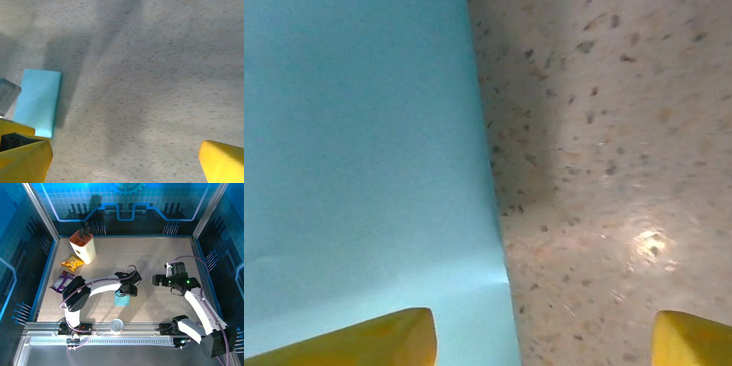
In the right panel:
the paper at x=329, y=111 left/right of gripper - Left
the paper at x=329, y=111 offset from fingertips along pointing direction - 2.9 centimetres
